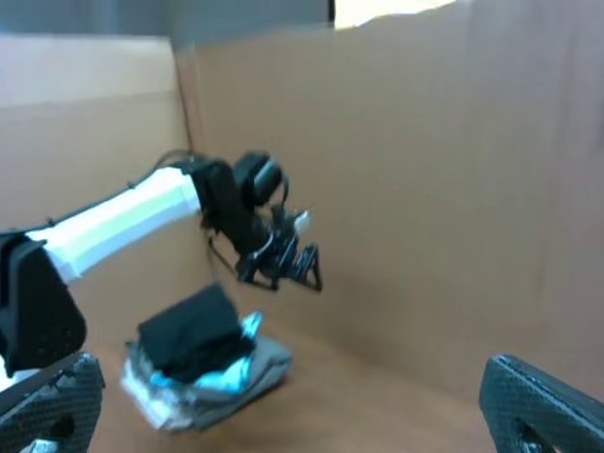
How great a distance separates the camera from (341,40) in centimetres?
79.8

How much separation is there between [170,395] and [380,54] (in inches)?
30.63

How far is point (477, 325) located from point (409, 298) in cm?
14.1

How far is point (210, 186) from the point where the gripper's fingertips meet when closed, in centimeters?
44.4

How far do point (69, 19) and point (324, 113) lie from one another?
1955mm

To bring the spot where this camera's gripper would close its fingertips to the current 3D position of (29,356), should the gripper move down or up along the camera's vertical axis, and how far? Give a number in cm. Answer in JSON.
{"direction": "down", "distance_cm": 9.4}

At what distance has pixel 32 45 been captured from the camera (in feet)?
3.04

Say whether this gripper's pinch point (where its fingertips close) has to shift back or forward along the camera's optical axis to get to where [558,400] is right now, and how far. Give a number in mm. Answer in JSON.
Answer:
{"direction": "back", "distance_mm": 24}

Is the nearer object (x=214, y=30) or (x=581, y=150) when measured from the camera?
(x=581, y=150)

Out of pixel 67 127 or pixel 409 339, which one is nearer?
pixel 409 339

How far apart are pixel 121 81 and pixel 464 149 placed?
892 millimetres

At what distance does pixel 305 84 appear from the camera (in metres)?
0.88

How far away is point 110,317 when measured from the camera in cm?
112.2

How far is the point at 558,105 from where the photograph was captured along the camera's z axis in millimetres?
614

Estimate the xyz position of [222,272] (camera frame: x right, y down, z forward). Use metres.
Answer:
(-0.257, 0.147, 1.307)

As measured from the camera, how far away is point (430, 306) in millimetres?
850

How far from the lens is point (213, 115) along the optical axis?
1106 millimetres

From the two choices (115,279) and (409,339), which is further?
(115,279)

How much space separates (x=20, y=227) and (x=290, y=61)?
749 mm

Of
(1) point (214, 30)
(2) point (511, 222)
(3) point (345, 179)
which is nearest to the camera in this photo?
(2) point (511, 222)

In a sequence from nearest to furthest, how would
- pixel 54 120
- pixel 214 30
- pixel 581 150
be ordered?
pixel 581 150 < pixel 54 120 < pixel 214 30

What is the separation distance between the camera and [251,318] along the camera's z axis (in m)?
1.02

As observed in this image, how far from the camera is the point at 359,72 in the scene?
79.6 centimetres

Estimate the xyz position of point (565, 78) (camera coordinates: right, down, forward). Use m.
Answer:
(0.384, -0.215, 0.599)

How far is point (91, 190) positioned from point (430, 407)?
972mm

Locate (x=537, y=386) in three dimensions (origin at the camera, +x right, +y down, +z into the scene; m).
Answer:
(0.044, 0.030, 0.076)

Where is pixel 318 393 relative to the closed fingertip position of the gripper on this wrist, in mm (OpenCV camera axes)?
(40, 331, 800)
